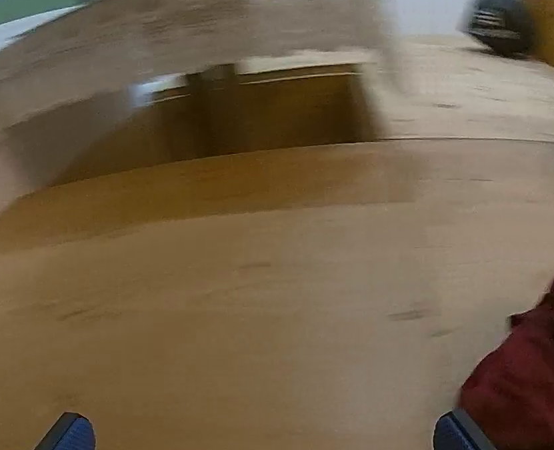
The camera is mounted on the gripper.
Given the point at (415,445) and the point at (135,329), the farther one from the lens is the point at (135,329).
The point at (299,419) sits 24.6 cm from the camera.
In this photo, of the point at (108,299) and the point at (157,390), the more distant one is the point at (108,299).
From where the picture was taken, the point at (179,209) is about 51.7 cm away.
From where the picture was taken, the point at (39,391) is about 29.2 cm away.
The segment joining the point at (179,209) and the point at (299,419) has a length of 33.9 cm.
